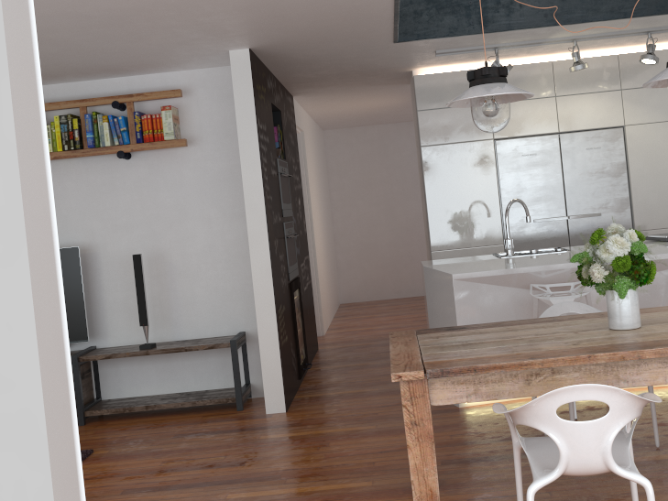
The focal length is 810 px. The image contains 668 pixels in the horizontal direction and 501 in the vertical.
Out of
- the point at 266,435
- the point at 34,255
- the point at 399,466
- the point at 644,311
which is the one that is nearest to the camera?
the point at 34,255

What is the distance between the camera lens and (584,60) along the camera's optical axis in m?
6.84

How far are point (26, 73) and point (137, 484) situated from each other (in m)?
3.62

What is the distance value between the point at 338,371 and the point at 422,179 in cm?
183

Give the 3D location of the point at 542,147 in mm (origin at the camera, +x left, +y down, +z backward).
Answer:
(-1805, -886, -6921)

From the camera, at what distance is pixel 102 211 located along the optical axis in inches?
245

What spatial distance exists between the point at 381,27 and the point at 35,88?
169 inches

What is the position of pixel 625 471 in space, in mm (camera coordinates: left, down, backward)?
(-967, 732, -2688)

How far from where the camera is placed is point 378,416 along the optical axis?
5272 mm

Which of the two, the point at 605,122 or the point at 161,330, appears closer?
the point at 161,330

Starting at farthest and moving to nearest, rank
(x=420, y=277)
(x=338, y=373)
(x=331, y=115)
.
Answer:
1. (x=420, y=277)
2. (x=331, y=115)
3. (x=338, y=373)

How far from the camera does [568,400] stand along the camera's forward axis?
263 cm

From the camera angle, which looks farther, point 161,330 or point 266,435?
point 161,330

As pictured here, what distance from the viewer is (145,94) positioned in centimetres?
599

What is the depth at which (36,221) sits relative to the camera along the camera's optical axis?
117 cm

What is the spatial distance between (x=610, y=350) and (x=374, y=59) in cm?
394

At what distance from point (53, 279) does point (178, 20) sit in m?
3.67

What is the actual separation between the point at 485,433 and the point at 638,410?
2.00 meters

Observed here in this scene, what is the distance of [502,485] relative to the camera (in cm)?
378

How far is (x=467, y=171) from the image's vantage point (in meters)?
6.97

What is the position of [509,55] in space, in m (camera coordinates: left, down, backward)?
(-1.48, -1.65, -6.75)

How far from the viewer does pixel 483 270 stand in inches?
202

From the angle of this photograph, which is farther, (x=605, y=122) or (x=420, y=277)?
(x=420, y=277)
